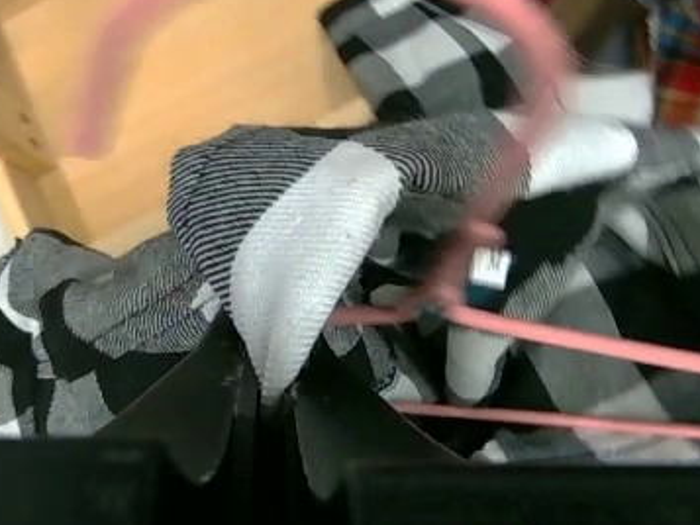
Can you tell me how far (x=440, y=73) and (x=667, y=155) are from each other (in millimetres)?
226

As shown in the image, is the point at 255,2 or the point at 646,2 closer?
the point at 646,2

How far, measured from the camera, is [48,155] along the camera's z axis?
50.8cm

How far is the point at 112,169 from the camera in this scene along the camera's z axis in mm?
511

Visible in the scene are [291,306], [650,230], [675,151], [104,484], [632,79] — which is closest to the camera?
[104,484]

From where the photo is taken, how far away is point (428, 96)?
44.5cm

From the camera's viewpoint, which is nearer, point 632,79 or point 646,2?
point 646,2

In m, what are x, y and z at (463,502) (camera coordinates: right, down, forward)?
(0.005, 0.010, 0.034)

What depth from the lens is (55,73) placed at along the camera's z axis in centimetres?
52.5

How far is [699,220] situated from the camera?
25.6 cm

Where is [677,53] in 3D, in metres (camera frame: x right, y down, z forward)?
(0.205, -0.132, 0.497)

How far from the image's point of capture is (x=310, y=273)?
0.108 m

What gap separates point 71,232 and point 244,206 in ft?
1.393

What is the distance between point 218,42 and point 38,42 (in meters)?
0.136

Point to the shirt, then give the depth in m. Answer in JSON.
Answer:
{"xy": [293, 208], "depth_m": 0.114}

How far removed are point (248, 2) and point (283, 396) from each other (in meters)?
0.475

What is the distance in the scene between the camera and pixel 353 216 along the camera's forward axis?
0.365ft

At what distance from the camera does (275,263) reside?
0.363 feet
